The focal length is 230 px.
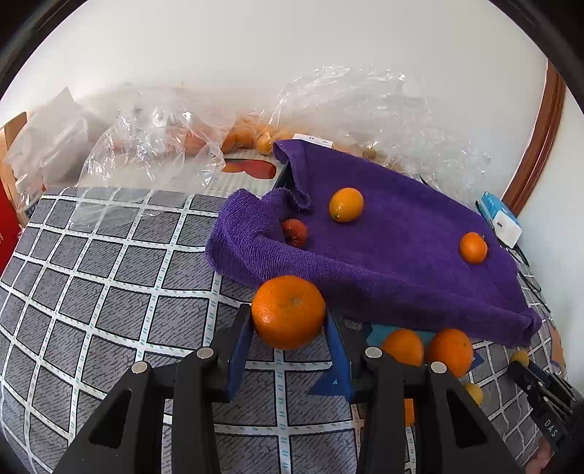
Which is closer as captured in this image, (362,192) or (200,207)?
(200,207)

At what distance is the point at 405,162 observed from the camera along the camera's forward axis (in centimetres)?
29.4

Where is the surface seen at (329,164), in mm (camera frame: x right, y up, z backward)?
(51, 112, -265)

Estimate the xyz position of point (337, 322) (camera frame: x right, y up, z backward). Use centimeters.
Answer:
(2.1, -3.0, -9.2)

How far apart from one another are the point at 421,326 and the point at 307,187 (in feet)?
0.548

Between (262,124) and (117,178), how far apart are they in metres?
0.215

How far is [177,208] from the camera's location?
7.00 inches

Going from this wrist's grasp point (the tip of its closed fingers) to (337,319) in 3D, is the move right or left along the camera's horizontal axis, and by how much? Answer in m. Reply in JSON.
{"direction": "right", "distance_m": 0.022}

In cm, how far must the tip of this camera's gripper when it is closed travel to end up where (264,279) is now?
2.6

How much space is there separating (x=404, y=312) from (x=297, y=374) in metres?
0.084

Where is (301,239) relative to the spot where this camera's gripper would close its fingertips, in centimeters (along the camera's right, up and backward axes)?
(1.0, 4.5, -3.5)

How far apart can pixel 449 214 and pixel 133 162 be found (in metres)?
0.423

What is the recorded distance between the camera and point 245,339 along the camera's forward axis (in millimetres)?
91

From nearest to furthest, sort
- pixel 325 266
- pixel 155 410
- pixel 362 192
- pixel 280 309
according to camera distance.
pixel 155 410, pixel 280 309, pixel 325 266, pixel 362 192

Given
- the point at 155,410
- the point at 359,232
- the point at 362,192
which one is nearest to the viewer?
the point at 155,410

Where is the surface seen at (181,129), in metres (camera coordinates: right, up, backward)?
(-0.121, 0.140, -0.207)

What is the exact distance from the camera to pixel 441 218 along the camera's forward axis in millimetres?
276

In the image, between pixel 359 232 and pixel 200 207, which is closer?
pixel 200 207

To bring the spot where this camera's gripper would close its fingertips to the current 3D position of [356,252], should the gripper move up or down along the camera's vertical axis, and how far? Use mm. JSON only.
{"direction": "up", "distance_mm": 35}

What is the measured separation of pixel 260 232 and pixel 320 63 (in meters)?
0.346

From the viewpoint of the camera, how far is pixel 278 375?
113mm

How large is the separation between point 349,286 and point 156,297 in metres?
0.123

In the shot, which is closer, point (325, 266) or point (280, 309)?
point (280, 309)

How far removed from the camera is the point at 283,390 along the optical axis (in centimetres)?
10.7

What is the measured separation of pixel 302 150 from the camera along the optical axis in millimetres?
247

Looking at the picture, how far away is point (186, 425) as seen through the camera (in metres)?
0.040

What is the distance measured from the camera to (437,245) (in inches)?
9.00
